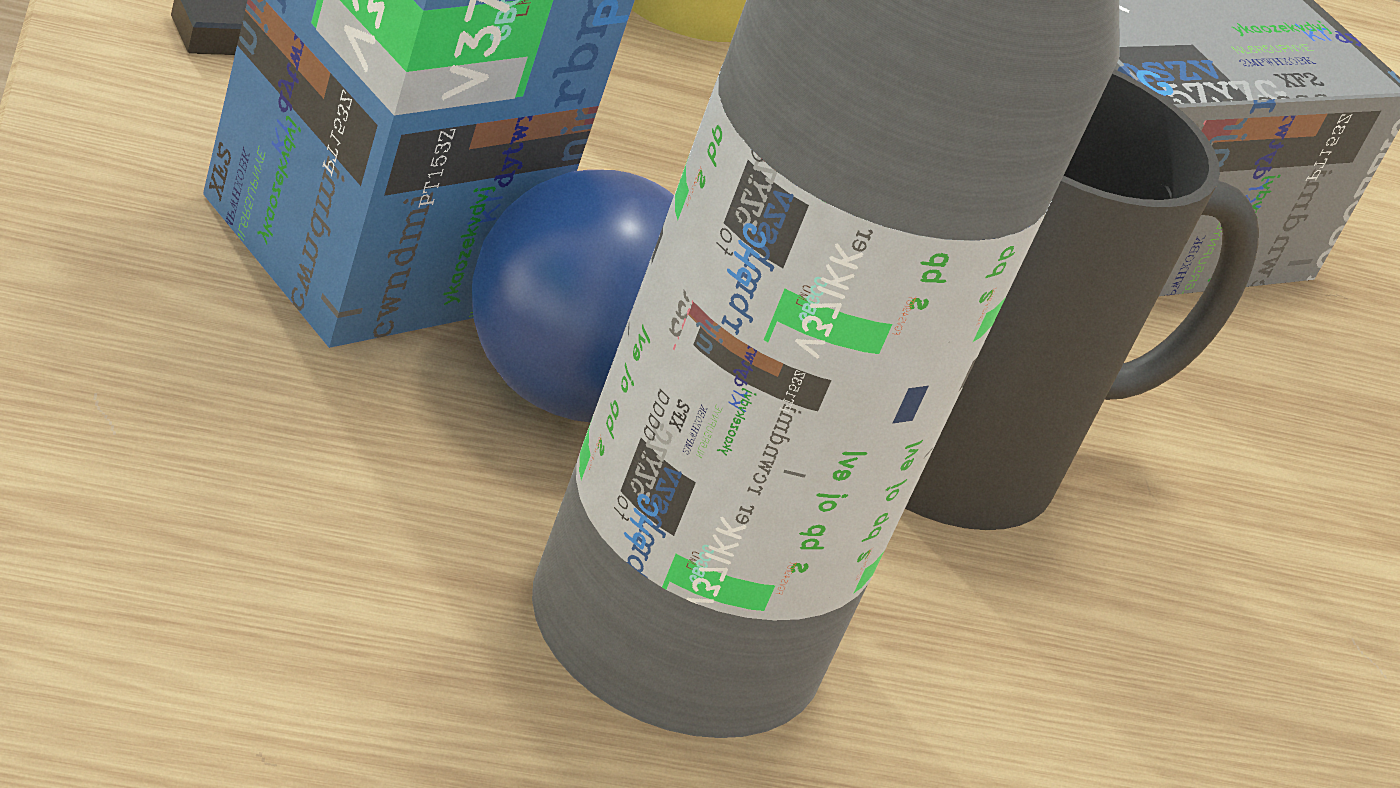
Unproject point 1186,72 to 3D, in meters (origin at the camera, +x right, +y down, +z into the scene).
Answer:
(0.149, -0.099, 0.773)

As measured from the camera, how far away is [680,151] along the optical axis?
0.798 m

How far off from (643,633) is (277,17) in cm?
19.6

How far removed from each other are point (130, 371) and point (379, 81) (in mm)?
97

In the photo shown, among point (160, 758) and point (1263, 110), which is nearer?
point (160, 758)

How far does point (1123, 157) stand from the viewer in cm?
68.8

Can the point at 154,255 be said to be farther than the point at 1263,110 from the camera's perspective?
No

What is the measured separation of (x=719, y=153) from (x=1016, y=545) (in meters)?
0.209

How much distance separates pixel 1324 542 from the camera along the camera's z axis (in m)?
0.739

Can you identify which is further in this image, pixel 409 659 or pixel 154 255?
pixel 154 255

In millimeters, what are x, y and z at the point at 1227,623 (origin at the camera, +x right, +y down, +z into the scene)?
(146, 63, 694)

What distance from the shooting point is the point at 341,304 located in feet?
2.154

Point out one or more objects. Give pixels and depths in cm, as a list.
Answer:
- ball (565,283): 63.1 cm

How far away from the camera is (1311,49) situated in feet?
2.671

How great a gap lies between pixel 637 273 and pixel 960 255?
136 mm

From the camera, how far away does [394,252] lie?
0.656m

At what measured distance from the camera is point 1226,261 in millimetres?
699

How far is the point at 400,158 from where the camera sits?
63.3 cm
